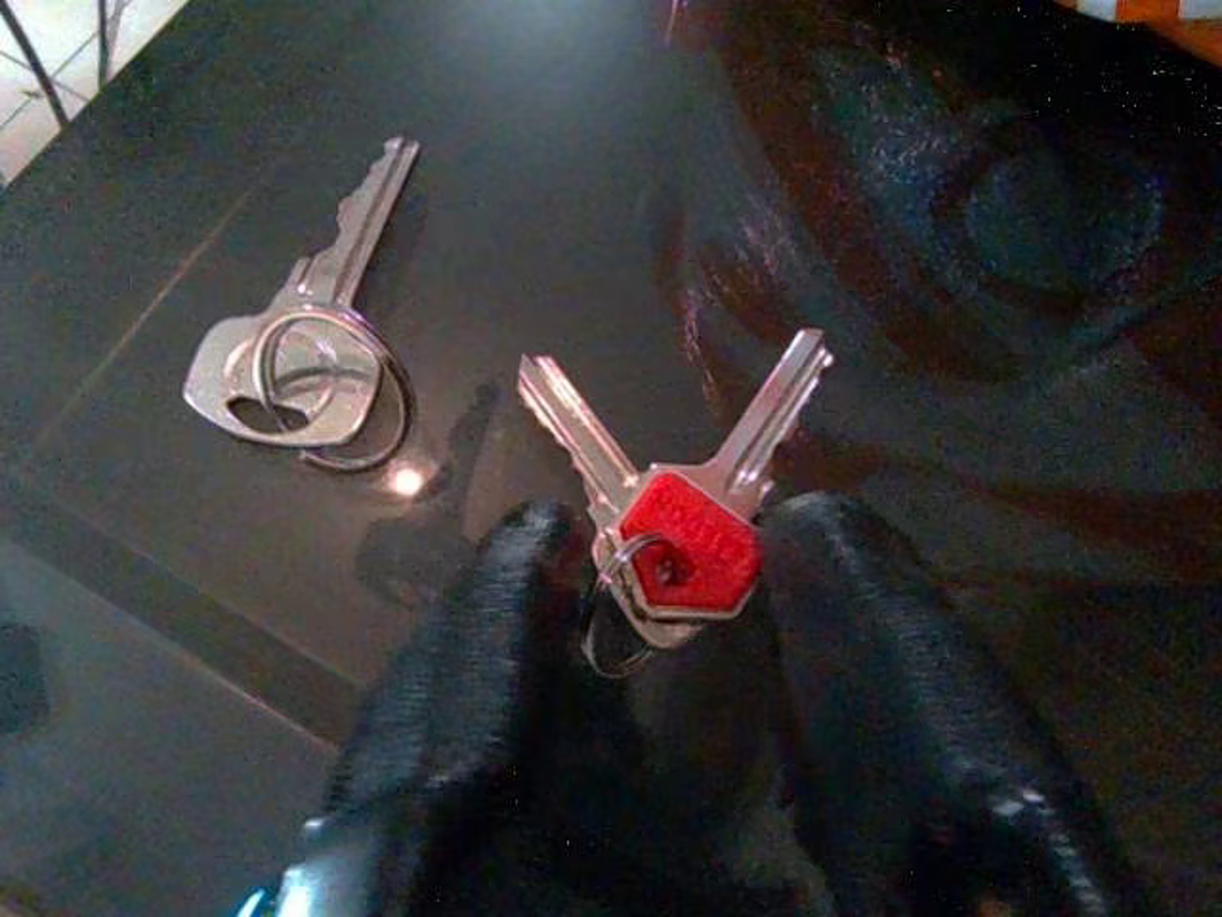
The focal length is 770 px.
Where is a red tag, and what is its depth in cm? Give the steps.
Pixel: (711, 568)
Endpoints: (629, 513), (743, 596)
Size in the image = sqrt((743 - 629)**2 + (596 - 513)**2) = 141 px
Physical size ~ 1.8 cm
Depth = focal length * physical size / size in the image = 770 * 1.8 / 141 = 9.8 cm
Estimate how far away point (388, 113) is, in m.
0.149
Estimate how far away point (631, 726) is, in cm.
11.0
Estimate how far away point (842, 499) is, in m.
0.098
